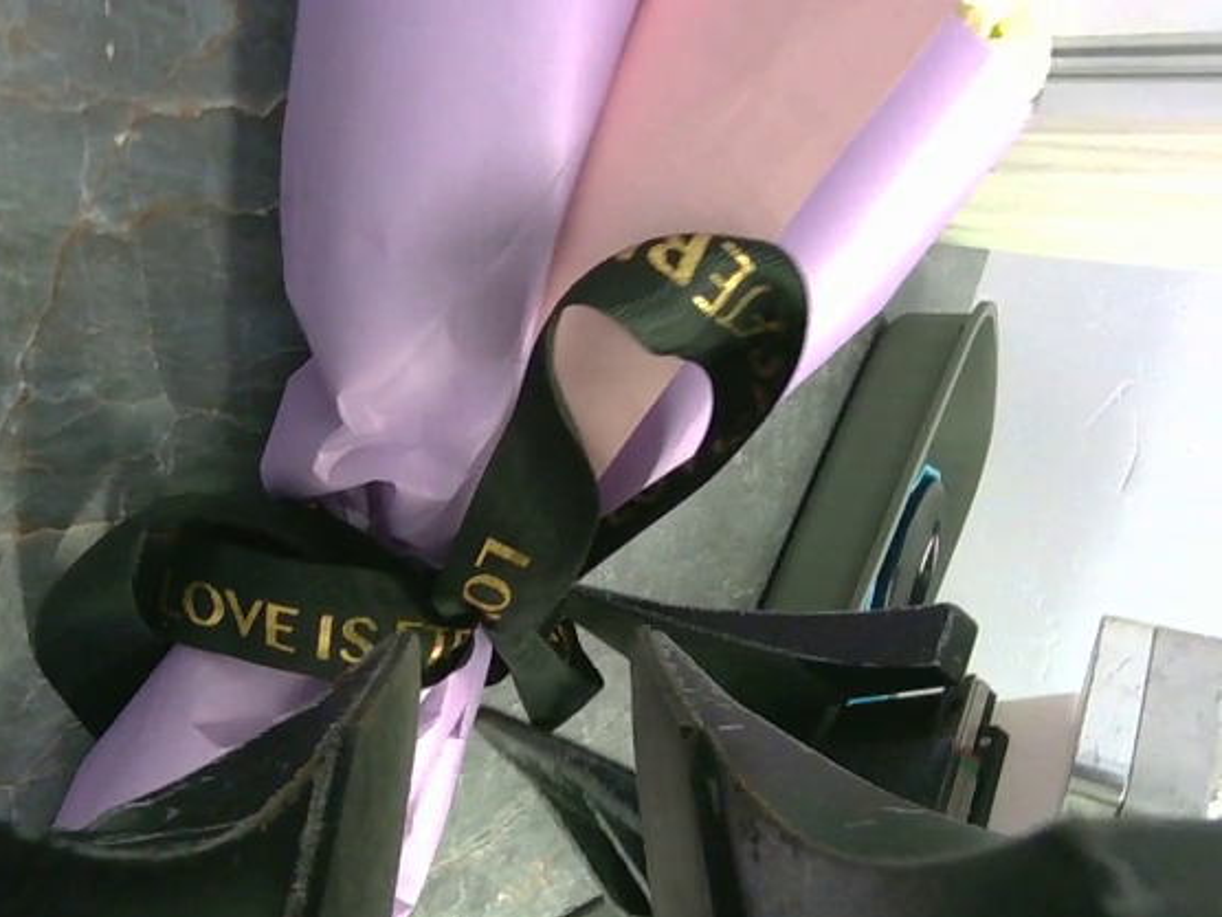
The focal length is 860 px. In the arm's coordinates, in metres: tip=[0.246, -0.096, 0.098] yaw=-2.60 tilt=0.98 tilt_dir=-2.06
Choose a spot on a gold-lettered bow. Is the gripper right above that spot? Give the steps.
Gold-lettered bow: at (475, 568)
Where the gripper would land: (354, 569)
Error right in the picture ~ 0.014 m
Error up in the picture ~ 0.001 m
Picture right, in the arm's axes = (cos(yaw), sin(yaw)) = (cos(-2.60), sin(-2.60)) = (-0.857, -0.516)
Picture up, in the arm's axes = (-sin(yaw), cos(yaw)) = (0.516, -0.857)
Move = error right * picture right + error up * picture up = 0.014 * (-0.857, -0.516) + 0.001 * (0.516, -0.857) = (-0.011, -0.008) m
New position = tip + move = (0.246, -0.096) + (-0.011, -0.008) = (0.235, -0.104) m
Length of the move = sqrt((-0.011)**2 + (-0.008)**2) = 0.014 m
Lined up (within 0.02 m)? 0.014 < 0.02, so yes
